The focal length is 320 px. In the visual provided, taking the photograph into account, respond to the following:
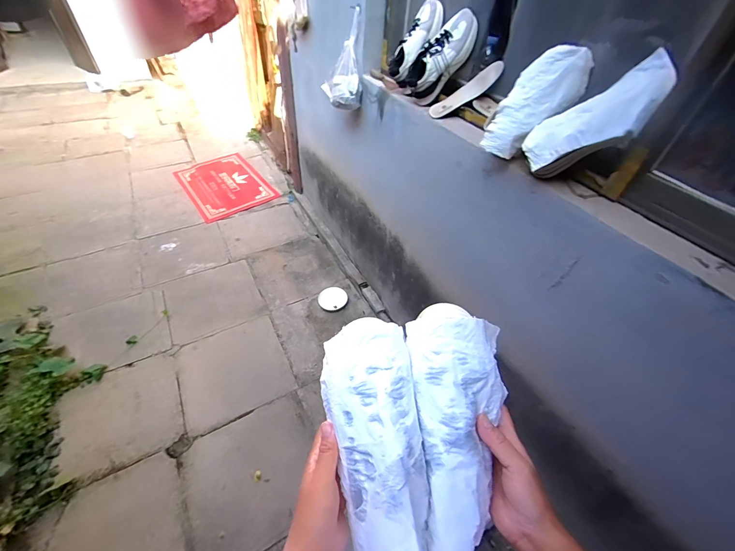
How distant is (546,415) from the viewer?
101.3cm

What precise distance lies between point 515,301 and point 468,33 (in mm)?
807

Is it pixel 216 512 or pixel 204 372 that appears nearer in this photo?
pixel 216 512

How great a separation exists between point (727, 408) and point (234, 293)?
203.5cm

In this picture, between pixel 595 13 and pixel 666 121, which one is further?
pixel 595 13

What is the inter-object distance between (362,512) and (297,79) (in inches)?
87.67

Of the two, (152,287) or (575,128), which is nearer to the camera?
(575,128)

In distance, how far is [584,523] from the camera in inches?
37.92

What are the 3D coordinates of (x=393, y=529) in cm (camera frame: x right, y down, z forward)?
(2.4, 23.4, 29.7)

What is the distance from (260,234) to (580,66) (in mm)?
2169

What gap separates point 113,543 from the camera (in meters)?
1.19

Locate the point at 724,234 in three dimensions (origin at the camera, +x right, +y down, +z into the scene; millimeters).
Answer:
(660, -76, 599)

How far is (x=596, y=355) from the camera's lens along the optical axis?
803 mm

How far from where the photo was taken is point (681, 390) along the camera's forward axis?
0.66 m

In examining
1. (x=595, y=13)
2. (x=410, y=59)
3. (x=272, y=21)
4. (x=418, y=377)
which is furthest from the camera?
(x=272, y=21)

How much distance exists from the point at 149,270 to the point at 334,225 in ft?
4.07

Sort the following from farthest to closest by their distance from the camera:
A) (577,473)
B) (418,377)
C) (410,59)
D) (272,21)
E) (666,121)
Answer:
1. (272,21)
2. (410,59)
3. (577,473)
4. (666,121)
5. (418,377)

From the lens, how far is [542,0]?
2.712ft

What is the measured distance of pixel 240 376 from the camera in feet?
5.41

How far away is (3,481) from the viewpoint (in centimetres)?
123.8

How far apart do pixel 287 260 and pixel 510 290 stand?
1.62 metres

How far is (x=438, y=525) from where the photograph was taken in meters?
0.32

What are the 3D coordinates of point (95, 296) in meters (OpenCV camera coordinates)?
(-1.643, 0.127, 1.957)
